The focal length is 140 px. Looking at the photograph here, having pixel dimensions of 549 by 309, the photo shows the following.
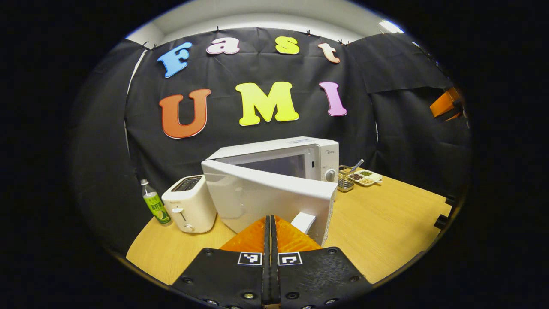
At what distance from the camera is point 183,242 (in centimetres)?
26.1

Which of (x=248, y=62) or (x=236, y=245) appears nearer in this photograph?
(x=236, y=245)

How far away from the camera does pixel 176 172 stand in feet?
1.918

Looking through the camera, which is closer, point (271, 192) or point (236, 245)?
point (236, 245)

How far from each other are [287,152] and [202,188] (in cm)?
27.9

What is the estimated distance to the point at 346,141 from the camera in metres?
0.834

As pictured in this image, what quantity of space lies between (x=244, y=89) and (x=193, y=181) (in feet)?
1.963

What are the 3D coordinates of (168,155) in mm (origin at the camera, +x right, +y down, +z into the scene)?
(-540, -9, 561)

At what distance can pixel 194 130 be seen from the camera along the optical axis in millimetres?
601

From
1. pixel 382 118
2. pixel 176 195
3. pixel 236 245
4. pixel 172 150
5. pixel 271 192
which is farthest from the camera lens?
pixel 382 118

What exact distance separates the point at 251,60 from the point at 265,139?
0.588 m

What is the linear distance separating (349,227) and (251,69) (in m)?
0.960

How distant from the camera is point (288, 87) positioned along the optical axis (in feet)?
2.403

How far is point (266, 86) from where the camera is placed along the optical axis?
0.703 m

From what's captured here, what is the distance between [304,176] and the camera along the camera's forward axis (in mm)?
421

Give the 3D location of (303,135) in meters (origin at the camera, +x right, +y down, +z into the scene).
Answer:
(0.174, -0.141, 0.775)

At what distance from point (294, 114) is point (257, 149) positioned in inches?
19.03

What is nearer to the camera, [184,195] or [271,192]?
[271,192]

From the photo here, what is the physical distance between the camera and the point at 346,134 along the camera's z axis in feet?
2.720

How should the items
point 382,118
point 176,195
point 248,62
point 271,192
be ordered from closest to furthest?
1. point 271,192
2. point 176,195
3. point 248,62
4. point 382,118

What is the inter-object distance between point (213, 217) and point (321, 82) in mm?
1018

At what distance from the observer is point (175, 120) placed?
0.556 m

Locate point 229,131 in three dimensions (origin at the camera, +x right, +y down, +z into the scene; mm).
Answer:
(-223, -145, 670)
